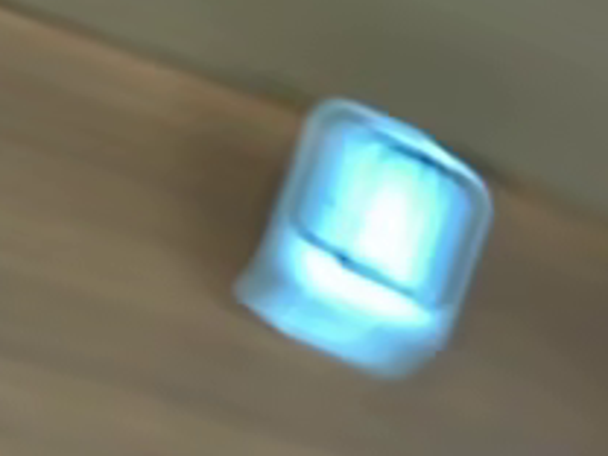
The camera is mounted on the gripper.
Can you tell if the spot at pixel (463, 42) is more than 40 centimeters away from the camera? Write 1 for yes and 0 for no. 1
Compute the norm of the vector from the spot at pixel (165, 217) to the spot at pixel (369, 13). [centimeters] roughly 17.8 centimeters
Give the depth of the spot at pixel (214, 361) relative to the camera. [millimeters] The camera is 586 millimeters from the spot at pixel (214, 361).
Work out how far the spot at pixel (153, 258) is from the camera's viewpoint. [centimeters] 59.9 centimeters.
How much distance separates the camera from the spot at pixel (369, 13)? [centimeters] That's 60.4 centimeters.
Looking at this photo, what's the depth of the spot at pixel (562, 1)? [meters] Estimated at 0.583 meters.
